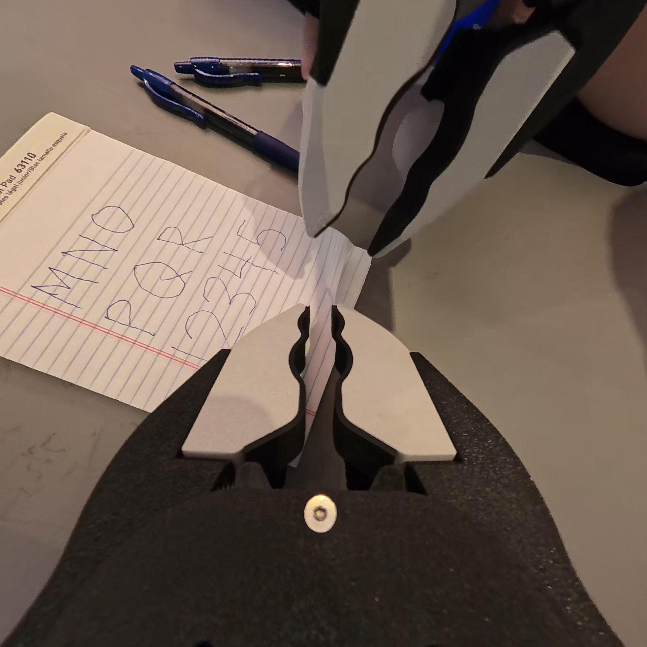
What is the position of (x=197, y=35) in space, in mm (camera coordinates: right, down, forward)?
(-91, -207, 195)

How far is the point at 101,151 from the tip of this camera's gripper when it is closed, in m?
0.159

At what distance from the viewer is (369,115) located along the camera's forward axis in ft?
0.290

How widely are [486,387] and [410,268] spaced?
0.088 metres

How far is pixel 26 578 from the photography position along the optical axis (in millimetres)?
108

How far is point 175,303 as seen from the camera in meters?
0.145

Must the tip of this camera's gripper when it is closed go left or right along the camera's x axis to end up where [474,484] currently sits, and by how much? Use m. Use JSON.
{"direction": "right", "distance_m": 0.033}

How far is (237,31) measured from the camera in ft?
0.668

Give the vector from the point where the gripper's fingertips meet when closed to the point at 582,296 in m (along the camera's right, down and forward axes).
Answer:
(0.192, -0.012, 0.056)

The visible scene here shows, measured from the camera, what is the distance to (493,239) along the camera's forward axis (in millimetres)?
198

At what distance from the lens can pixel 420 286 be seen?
0.177m

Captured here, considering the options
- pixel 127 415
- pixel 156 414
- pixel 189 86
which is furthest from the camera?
pixel 189 86

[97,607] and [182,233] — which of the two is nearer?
[97,607]

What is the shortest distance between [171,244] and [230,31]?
181 millimetres

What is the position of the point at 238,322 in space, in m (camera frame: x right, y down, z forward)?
(-0.047, 0.000, 0.148)

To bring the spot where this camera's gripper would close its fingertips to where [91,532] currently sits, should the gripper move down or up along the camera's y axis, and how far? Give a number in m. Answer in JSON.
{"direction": "down", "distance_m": 0.046}

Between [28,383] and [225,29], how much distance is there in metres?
0.265

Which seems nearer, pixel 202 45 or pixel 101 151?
pixel 101 151

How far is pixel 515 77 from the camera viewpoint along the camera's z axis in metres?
0.088

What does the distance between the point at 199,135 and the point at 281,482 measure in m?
0.211

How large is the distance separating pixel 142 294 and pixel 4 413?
0.075 metres

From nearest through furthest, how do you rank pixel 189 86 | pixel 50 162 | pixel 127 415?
1. pixel 127 415
2. pixel 50 162
3. pixel 189 86

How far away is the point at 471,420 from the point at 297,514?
5.1cm

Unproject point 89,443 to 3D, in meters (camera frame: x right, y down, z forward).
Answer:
(-0.106, 0.055, 0.123)

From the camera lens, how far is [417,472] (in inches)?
2.37

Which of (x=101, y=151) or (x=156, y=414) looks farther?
(x=101, y=151)

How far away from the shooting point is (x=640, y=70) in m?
0.185
